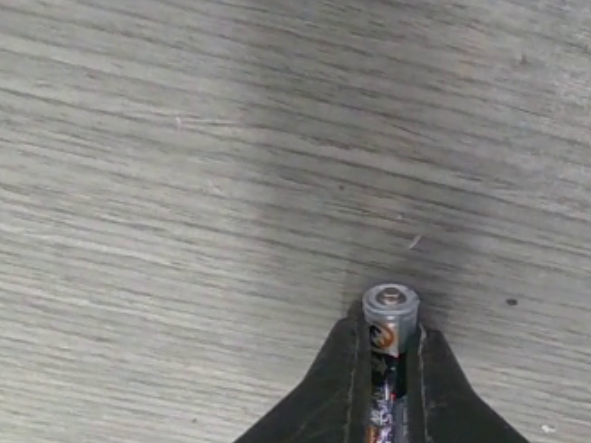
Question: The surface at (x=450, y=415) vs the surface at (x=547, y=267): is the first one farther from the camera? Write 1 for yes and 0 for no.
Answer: 0

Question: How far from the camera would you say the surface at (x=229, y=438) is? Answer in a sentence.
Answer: The estimated depth of the surface at (x=229, y=438) from the camera is 0.17 m.

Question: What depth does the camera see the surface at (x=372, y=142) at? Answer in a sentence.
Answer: Relative to the camera, the surface at (x=372, y=142) sits at a depth of 0.13 m.

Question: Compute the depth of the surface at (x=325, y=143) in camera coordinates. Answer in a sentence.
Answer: Measured from the camera, the surface at (x=325, y=143) is 0.13 m away.

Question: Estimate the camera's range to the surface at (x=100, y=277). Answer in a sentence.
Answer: The surface at (x=100, y=277) appears at a camera distance of 0.15 m.

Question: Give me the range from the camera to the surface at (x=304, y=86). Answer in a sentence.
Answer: The surface at (x=304, y=86) has a depth from the camera of 0.13 m.

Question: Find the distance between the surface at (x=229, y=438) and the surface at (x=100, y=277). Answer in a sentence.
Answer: The distance of the surface at (x=229, y=438) from the surface at (x=100, y=277) is about 0.04 m.

